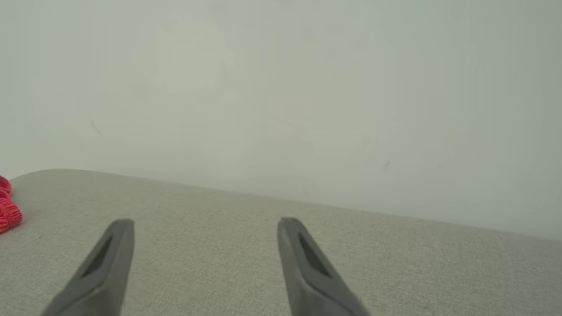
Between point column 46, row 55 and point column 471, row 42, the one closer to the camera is point column 471, row 42.
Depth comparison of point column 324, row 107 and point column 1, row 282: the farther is point column 324, row 107.
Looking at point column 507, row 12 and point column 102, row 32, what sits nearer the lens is point column 507, row 12.
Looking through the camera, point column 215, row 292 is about 29.0 centimetres away.
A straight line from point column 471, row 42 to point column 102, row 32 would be 56.2 centimetres long.
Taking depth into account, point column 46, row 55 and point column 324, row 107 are 55.6 centimetres apart.
